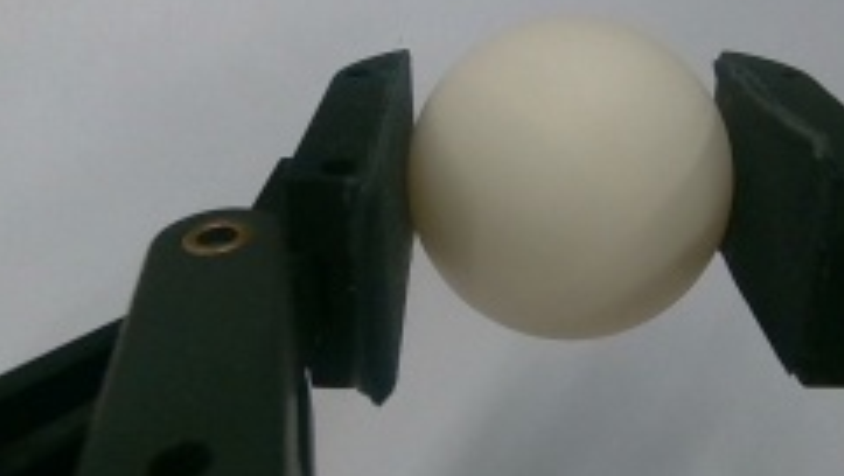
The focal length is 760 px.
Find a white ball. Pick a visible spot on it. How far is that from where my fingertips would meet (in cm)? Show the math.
Where the fingertips would meet: pixel (547, 148), depth ≈ 10.8 cm
White ball: pixel (569, 180), depth ≈ 9.5 cm
Ahead = object depth − fingertip depth = 9.5 − 10.8 = -1.3 cm
Right of the fingertips ≈ 0.2 cm
Down from the fingertips ≈ 0.4 cm
Distance = √(ahead² + right² + down²) = √((-1.3)² + 0.2² + 0.4²) = 1.4 cm
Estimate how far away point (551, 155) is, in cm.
9.6
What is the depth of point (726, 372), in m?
0.175
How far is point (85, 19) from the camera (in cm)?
22.0
